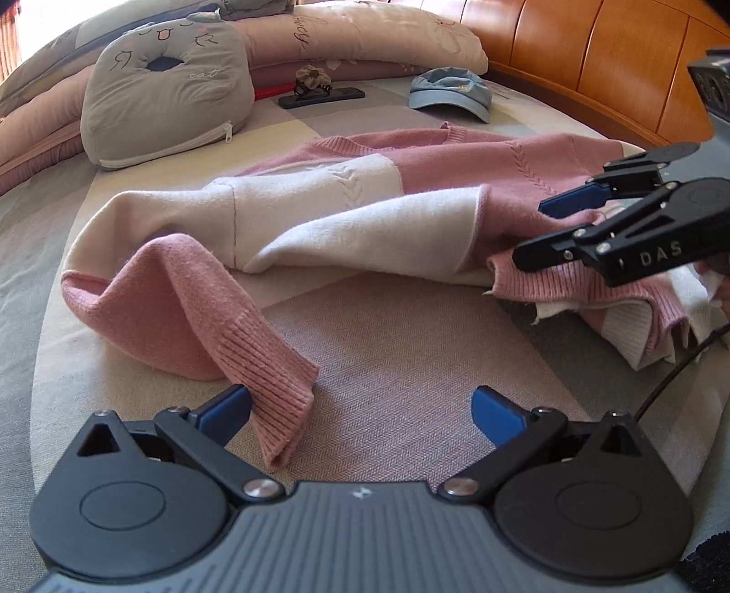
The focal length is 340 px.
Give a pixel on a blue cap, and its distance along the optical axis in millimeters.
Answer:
(450, 91), 523 millimeters

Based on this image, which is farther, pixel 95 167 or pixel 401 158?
pixel 95 167

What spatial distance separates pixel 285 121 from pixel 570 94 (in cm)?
76.5

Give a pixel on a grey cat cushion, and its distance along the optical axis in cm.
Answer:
(168, 95), 38.0 cm

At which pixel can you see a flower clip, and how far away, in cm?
(312,77), 53.2 cm

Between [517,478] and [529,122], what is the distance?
72.9 centimetres

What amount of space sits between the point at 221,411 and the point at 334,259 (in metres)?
0.127

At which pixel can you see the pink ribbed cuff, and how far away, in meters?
(273, 388), 0.152 meters

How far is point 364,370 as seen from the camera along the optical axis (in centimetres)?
19.3

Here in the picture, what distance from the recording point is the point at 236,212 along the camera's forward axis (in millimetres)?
235

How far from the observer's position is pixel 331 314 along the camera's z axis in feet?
0.722

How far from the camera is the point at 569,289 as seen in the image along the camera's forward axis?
172 mm

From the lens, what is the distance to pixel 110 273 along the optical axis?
0.652 feet

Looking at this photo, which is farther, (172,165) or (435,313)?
(172,165)

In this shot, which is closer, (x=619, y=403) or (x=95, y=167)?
(x=619, y=403)

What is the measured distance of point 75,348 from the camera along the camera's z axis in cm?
18.6

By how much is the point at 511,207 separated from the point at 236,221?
19.0cm

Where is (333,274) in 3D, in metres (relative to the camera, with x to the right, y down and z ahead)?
(-0.020, -0.024, 0.244)

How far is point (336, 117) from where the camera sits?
484 mm

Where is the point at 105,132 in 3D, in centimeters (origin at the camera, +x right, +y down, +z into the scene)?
(-38.6, -26.4, 35.1)

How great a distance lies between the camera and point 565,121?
0.622 meters
